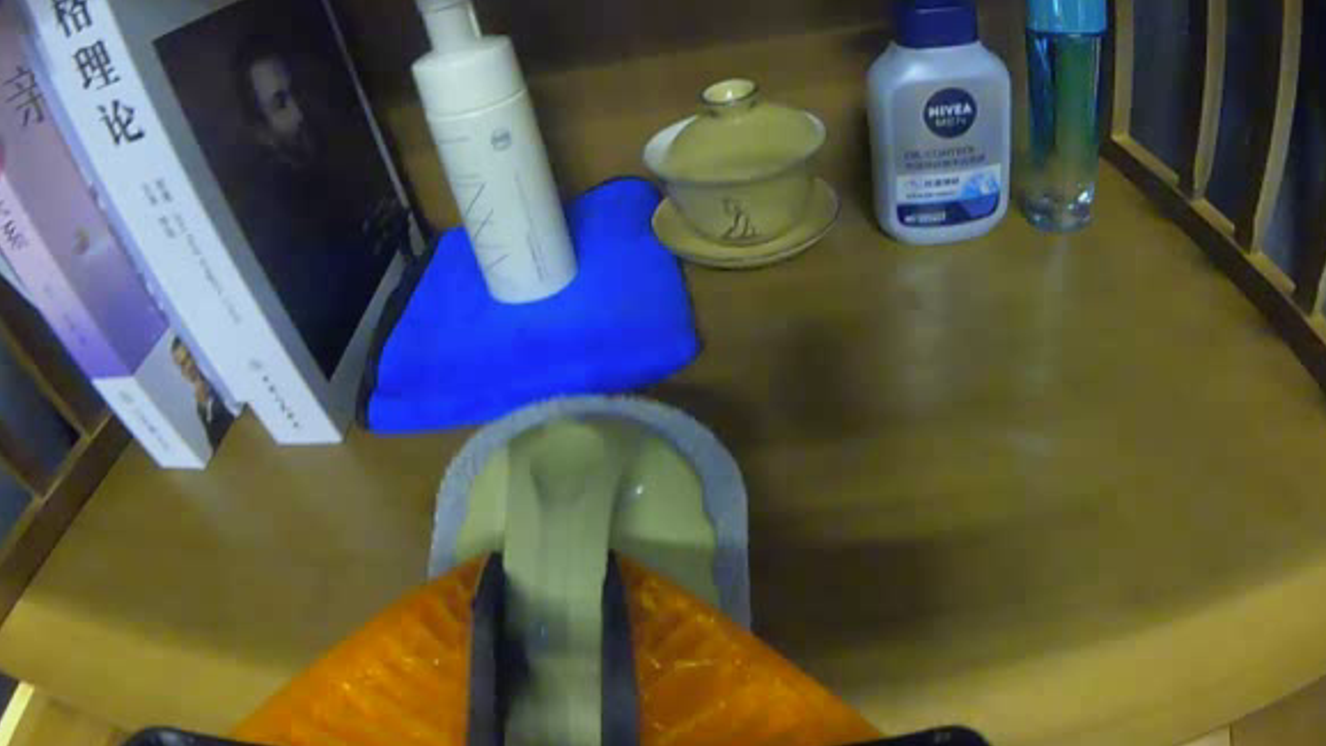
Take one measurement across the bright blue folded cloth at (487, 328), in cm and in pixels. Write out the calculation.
Physical span ≈ 13.5 cm
Edges: (376, 364), (678, 267)
Span in the image = √((678 − 376)² + (364 − 267)²) = 317 px
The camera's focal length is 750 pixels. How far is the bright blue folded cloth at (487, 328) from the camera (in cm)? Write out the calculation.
Depth = focal length × physical span / span in the image = 750 × 13.5 / 317 = 31.9 cm
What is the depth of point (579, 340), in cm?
29.0
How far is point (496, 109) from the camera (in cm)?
29.7
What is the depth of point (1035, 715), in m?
0.130
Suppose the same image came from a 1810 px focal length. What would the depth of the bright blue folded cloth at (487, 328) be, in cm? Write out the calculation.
Depth = focal length × physical span / span in the image = 1810 × 13.5 / 317 = 77.1 cm
